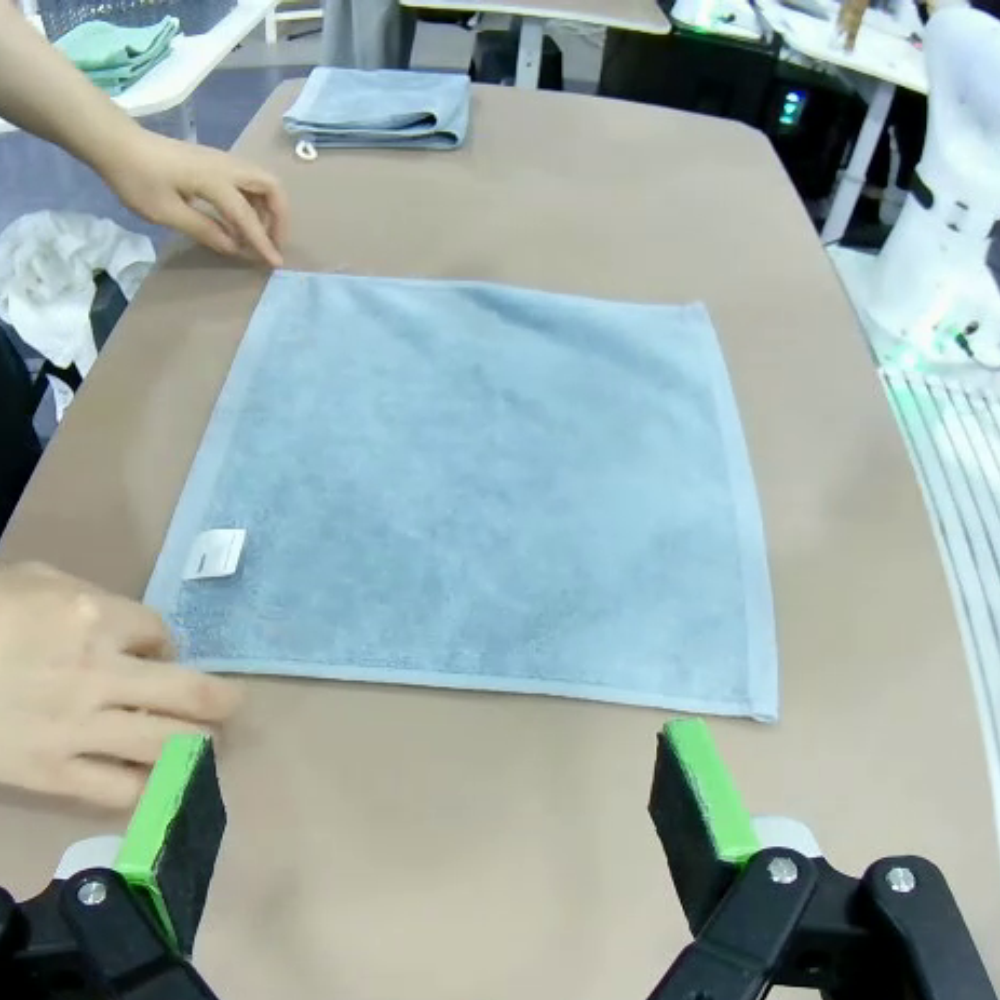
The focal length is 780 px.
the light blue-grey towel seen at (x=489, y=487) how wide
35.3 cm
What's the depth of the light blue-grey towel seen at (x=489, y=487) in this frame?
46.6 cm
Estimate the real-world distance between the white tag seen at (x=214, y=551) and the light blue-grey towel seen at (x=489, y=487).
16.5 cm
How far is the white tag seen at (x=214, y=551) from where the picture was taken?
43.1 cm
